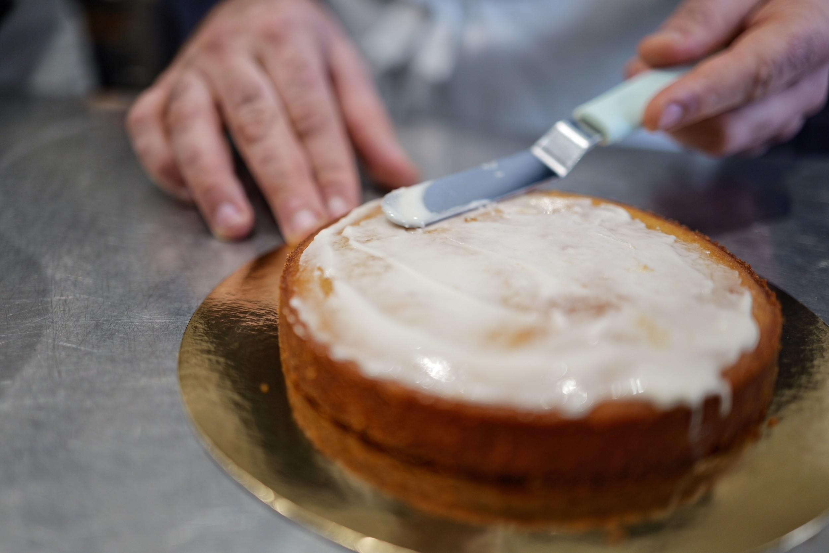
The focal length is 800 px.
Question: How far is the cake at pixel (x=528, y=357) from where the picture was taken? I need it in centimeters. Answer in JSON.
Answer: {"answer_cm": 30.3}

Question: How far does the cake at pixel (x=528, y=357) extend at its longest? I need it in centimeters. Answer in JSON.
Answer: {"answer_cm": 19.5}

